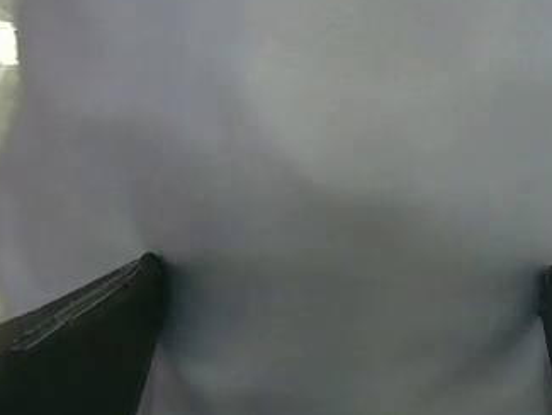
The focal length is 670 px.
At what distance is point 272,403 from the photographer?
16.1cm

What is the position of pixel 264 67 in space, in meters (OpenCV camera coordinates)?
(-0.002, -0.032, 0.154)

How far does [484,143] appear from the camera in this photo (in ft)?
0.506

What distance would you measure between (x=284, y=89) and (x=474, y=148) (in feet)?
0.154

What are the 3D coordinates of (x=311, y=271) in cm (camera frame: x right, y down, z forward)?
(0.9, 1.5, 15.5)

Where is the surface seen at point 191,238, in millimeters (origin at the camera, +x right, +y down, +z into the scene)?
(-19, 7, 160)

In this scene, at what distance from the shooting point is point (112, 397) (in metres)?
0.129

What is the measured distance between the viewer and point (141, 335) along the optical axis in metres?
0.142

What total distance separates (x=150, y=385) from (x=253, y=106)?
2.84 inches

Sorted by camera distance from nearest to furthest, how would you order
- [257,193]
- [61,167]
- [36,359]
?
[36,359] → [257,193] → [61,167]

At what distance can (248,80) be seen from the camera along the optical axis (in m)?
0.154

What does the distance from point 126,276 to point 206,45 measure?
0.056m

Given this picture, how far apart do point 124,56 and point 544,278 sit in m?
0.115

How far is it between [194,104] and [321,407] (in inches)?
3.05

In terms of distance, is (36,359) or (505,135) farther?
(505,135)

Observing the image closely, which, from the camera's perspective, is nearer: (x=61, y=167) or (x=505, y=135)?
(x=505, y=135)

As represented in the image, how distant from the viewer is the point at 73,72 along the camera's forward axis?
172mm

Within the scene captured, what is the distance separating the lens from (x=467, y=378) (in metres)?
0.160

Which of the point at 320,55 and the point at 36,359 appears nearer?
the point at 36,359

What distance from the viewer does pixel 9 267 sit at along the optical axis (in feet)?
0.634

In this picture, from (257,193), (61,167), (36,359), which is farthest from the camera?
(61,167)

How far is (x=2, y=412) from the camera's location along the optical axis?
0.094m
